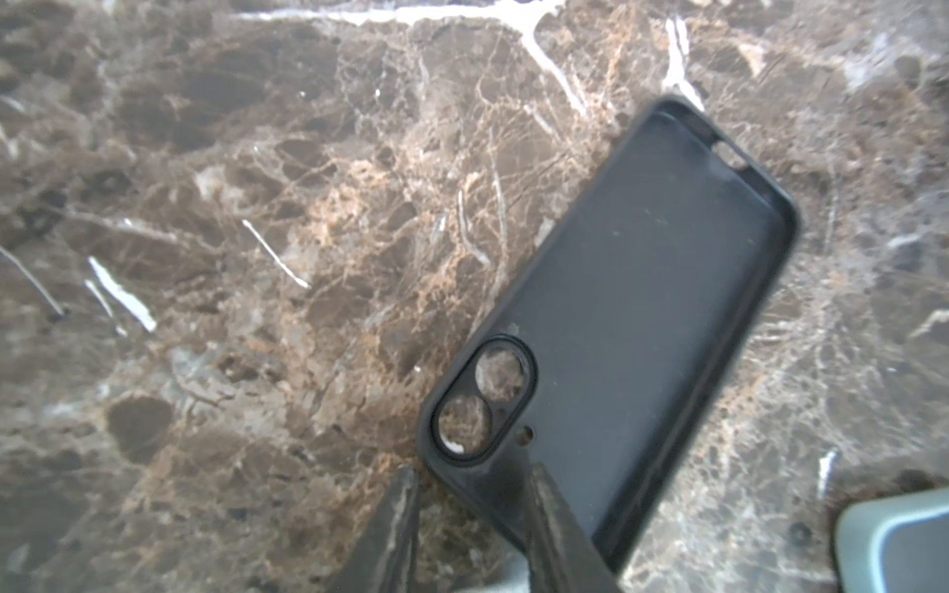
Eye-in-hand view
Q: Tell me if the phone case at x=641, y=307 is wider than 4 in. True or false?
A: false
